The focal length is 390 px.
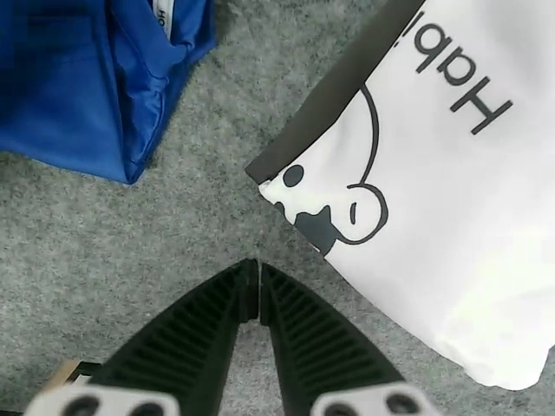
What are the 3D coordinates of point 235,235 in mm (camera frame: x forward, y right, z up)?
(244, -24, -19)

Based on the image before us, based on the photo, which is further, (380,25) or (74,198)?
(74,198)

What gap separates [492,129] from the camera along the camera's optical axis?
6.48 inches

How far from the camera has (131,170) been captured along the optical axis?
0.717 feet

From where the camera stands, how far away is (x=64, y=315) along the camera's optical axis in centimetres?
25.8

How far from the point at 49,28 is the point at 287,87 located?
121 millimetres

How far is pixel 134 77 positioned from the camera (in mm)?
203

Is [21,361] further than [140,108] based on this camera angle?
Yes

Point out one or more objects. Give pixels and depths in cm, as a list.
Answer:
- white printed shirt (434,173): 17.1 cm

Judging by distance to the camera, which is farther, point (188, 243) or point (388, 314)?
point (188, 243)

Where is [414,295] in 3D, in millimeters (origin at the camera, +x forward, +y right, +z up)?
(174, 62, -40)

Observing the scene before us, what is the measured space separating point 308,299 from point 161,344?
0.042m

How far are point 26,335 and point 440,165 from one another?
0.902 ft

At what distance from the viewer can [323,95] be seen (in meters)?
0.180

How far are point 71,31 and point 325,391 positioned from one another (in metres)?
0.201

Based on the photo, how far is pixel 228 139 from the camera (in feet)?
0.736

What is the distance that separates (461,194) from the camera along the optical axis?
17.1cm

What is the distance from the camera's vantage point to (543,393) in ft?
0.960
